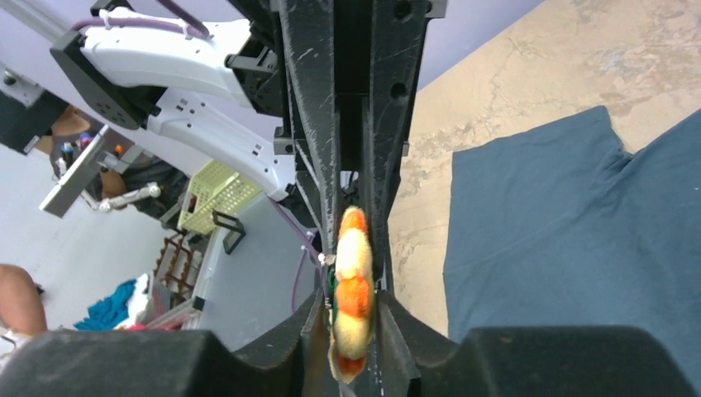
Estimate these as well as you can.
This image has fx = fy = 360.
Q: Is the garment at (x=573, y=252) left or right of the gripper, and by how much? Reply in plain English.
A: Lining my fingers up with the garment at (x=573, y=252) takes a sideways move of 21.8 centimeters right.
Q: How far forward must the end effector still travel before its fingertips draw even with the garment at (x=573, y=252)? Reply in plain English.
A: In the pointing direction, the distance still to close between the jaws and the garment at (x=573, y=252) is 14.1 centimeters.
